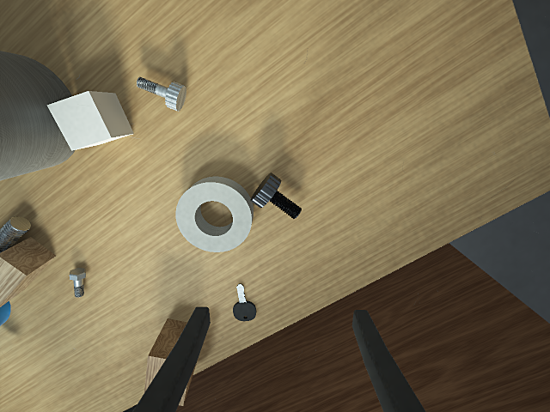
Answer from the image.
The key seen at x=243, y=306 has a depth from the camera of 277 millimeters.
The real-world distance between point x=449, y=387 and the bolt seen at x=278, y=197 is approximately 493 millimeters.
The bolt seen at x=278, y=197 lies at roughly 220 millimeters from the camera.
